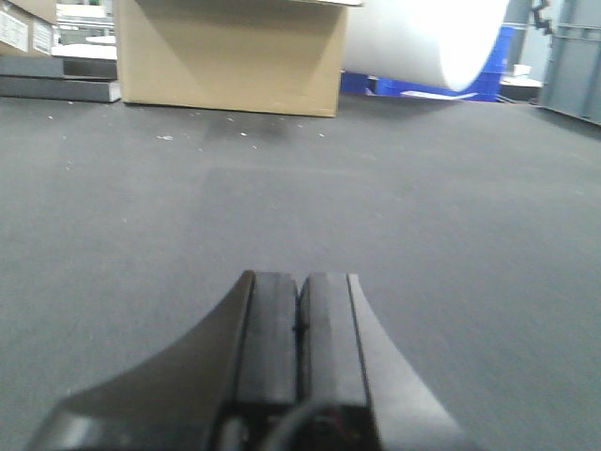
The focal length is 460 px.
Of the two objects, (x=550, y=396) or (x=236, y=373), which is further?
(x=550, y=396)

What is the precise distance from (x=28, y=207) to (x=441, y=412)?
497 millimetres

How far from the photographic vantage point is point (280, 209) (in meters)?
0.52

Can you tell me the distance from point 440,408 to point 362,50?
1174 millimetres

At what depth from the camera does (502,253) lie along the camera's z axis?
18.12 inches

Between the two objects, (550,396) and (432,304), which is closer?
(550,396)

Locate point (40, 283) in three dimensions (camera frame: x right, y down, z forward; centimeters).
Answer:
(-18.8, 5.9, 35.3)

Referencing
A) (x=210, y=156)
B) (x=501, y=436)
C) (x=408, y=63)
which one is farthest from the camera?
(x=408, y=63)

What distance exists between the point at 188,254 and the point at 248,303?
1.056ft

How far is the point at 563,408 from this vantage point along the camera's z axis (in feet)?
0.90

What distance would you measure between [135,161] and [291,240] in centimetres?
29.3

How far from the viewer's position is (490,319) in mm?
354

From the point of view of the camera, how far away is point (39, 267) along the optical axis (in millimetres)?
372

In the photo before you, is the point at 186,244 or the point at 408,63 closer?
the point at 186,244

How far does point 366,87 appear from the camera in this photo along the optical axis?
1.37 meters

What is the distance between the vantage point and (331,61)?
96.2 centimetres

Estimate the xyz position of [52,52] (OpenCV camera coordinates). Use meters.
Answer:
(-0.553, -0.356, 1.089)

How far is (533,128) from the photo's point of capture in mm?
1044

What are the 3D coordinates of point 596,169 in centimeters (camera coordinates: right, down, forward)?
(50.6, -5.8, 77.0)

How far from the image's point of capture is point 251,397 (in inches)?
2.90

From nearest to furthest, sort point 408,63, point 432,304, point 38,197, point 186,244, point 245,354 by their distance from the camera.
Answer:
point 245,354 → point 432,304 → point 186,244 → point 38,197 → point 408,63

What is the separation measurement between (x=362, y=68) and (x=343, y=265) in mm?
921

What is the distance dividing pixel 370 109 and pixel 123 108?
55.9 cm
